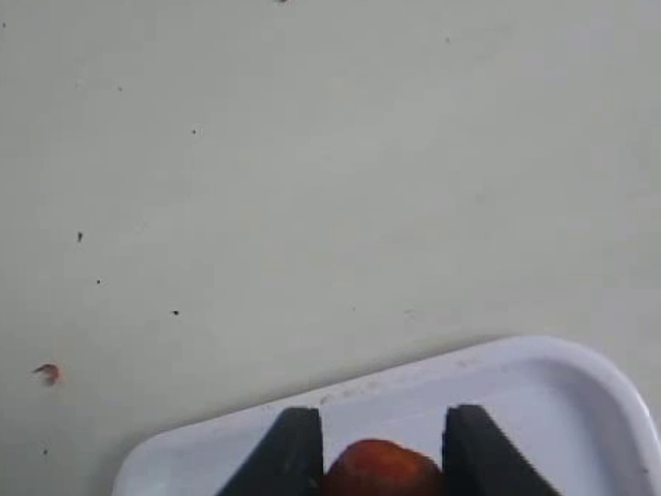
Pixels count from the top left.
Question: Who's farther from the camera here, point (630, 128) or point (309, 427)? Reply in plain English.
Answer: For point (630, 128) versus point (309, 427), the deeper object is point (630, 128).

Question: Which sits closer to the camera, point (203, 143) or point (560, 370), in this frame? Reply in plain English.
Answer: Of the two, point (203, 143) and point (560, 370), the one nearest the camera is point (560, 370).

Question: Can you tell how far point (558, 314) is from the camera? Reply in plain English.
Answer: The camera is separated from point (558, 314) by 8.4 in.

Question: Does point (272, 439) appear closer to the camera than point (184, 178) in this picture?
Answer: Yes.

